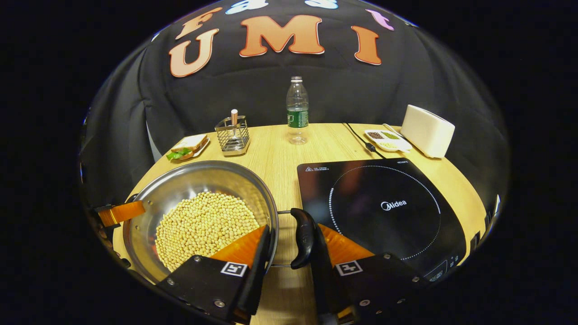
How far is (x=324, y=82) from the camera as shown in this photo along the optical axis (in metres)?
0.496

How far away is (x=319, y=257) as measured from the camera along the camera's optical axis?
0.272 feet

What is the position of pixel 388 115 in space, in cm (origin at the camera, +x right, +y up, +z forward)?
(52.6, 30.9, 59.7)

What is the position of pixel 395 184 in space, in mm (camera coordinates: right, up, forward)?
(184, -37, 199)

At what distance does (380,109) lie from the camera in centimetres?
57.4

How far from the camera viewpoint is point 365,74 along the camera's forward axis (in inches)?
18.06

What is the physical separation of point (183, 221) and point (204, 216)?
0.047m

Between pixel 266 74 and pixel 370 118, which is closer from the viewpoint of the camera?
pixel 266 74

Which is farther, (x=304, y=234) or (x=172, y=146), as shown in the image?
(x=172, y=146)

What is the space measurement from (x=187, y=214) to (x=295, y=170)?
254mm

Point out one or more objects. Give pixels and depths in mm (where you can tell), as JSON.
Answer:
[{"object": "cooktop", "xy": [384, 207], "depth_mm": 167}, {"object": "pot", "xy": [198, 212], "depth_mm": 201}, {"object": "cable", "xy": [361, 137]}]

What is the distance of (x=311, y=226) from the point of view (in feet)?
0.389

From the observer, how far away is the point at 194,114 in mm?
520

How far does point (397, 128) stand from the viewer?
52.7cm

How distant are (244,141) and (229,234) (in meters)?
0.313

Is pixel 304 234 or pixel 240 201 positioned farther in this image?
pixel 240 201

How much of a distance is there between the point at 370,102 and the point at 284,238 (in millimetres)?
714

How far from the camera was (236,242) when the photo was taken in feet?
0.332
